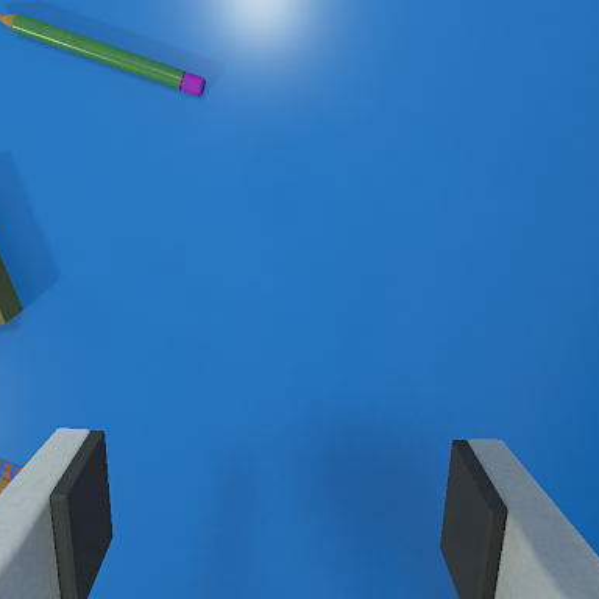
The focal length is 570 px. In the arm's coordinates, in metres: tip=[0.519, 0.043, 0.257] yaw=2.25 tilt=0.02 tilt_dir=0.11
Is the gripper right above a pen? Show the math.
Pen: pixel (103, 53)
Going straight down, the gripper lands at: (284, 230)
Error right in the image ≈ -0.090 m
Error up in the image ≈ 0.088 m
Image right, in the arm's axes = (cos(yaw), sin(yaw)) = (cos(2.25), sin(2.25)) = (-0.628, 0.778)
Image up, in the arm's axes = (-sin(yaw), cos(yaw)) = (-0.778, -0.628)
Move = error right * image right + error up * image up = -0.090 * (-0.628, 0.778) + 0.088 * (-0.778, -0.628) = (-0.012, -0.125) m
Target = tip + move = (0.519, 0.043) + (-0.012, -0.125) = (0.507, -0.082) m
Distance to move = sqrt((-0.012)^2 + (-0.125)^2) = 0.126 m
Lined up (within 0.02 m)? 0.126 >= 0.02, so no
